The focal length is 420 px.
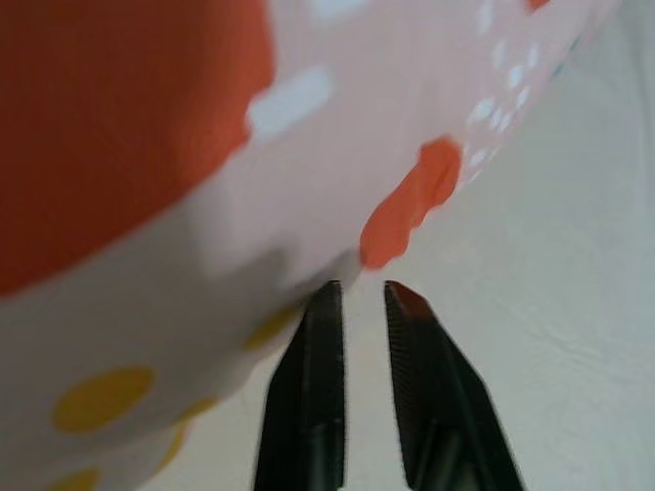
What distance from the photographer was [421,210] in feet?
0.466

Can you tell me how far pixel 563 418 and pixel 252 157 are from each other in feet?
0.998

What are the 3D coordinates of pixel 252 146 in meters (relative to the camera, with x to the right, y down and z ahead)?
(-0.013, -0.016, 0.070)

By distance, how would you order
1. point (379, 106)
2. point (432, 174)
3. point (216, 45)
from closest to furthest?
point (216, 45), point (379, 106), point (432, 174)

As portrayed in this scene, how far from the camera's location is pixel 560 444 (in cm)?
27.5

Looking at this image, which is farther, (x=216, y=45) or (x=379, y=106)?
(x=379, y=106)

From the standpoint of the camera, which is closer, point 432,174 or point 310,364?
point 310,364

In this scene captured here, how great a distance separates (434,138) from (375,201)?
1.08 inches

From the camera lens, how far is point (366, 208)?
0.107 meters

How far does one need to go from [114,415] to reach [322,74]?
7.7 cm

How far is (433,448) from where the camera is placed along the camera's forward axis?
6.9 cm

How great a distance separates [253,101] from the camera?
0.067 m

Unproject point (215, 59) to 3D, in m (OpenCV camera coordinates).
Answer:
(-0.017, -0.027, 0.062)

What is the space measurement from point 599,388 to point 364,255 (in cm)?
28.8

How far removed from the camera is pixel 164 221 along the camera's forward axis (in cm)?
6.6

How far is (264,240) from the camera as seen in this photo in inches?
3.27

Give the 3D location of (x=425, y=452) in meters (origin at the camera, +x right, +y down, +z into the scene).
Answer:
(0.016, 0.036, 0.071)

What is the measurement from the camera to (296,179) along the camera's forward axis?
0.081m

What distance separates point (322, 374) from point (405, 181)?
0.064 meters

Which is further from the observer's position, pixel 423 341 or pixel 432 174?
pixel 432 174

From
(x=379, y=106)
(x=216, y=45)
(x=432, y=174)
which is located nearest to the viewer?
(x=216, y=45)

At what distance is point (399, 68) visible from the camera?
0.285ft

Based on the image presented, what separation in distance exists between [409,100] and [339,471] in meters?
0.078
